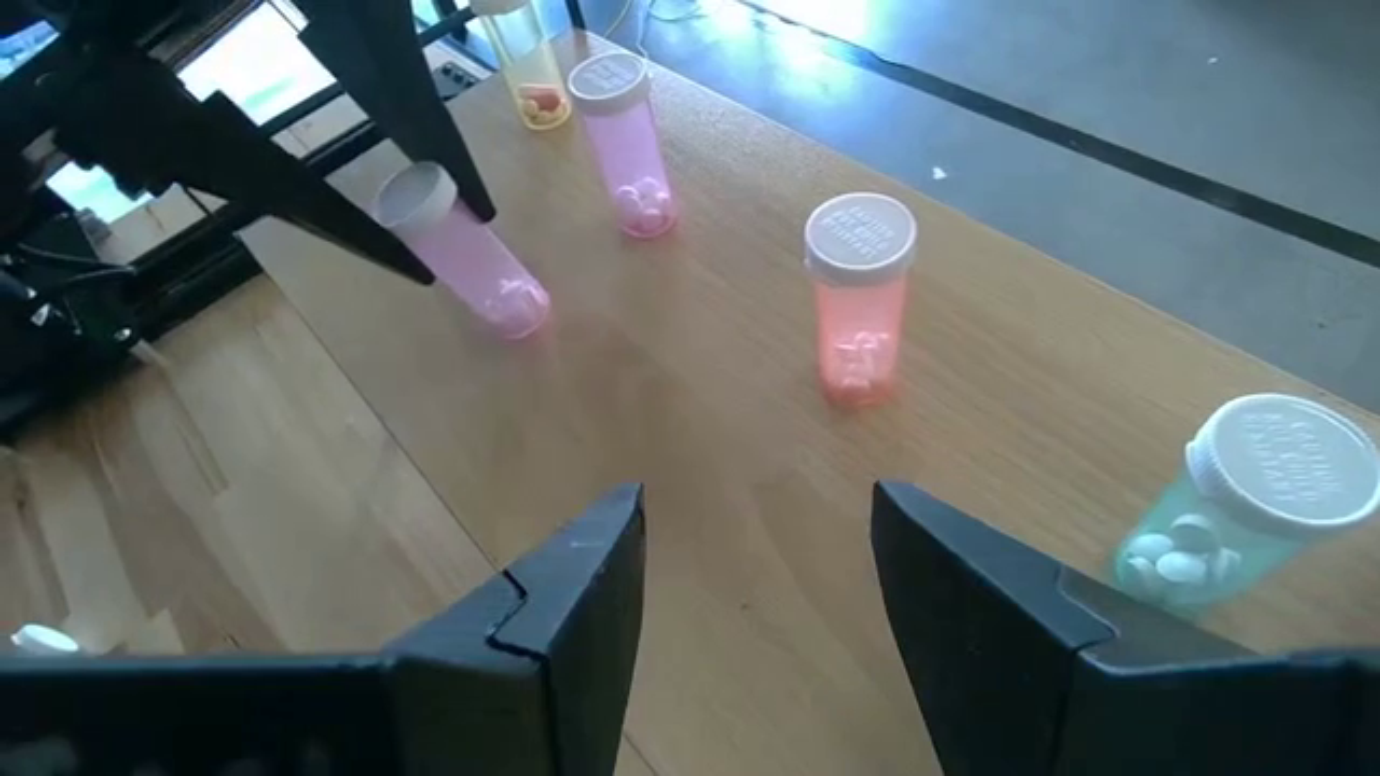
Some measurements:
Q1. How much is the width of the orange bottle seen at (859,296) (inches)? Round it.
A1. 1 in

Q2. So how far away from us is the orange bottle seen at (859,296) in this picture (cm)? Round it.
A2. 17 cm

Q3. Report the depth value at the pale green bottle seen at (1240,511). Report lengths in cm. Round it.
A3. 12 cm

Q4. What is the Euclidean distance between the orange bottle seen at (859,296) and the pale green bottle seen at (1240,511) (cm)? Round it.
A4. 9 cm

